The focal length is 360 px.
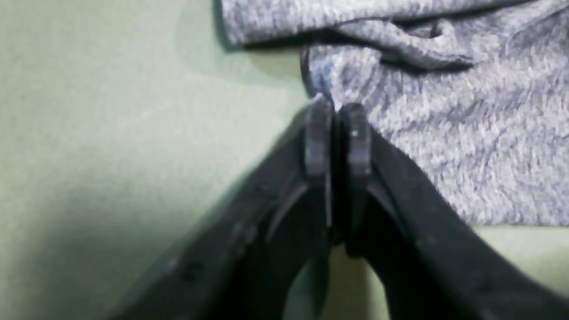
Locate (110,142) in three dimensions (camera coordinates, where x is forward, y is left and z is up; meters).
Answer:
(0.106, 0.047, 0.005)

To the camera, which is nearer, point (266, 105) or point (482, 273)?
point (482, 273)

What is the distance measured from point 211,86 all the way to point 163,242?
47mm

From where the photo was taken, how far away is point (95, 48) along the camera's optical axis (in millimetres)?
108

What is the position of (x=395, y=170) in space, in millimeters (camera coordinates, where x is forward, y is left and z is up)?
(82, -27, -3)

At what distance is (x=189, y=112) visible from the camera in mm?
110

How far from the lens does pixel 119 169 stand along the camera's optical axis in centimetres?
10.6

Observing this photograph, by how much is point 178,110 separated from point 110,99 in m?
0.018

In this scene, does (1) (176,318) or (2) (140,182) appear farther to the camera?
(2) (140,182)

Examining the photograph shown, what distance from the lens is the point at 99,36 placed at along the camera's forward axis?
0.354 ft

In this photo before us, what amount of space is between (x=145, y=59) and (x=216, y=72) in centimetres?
2.0

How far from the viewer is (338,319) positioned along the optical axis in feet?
0.384

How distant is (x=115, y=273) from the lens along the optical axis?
103 mm

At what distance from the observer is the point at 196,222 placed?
10.7 cm

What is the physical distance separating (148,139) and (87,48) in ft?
0.097

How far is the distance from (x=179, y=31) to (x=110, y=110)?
0.098 feet

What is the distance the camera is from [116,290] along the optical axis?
0.102 m

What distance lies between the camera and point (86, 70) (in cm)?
10.7

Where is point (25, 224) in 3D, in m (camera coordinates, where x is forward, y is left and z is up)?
(0.101, 0.065, -0.016)

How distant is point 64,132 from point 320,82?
0.236 ft

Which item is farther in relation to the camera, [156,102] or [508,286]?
[156,102]
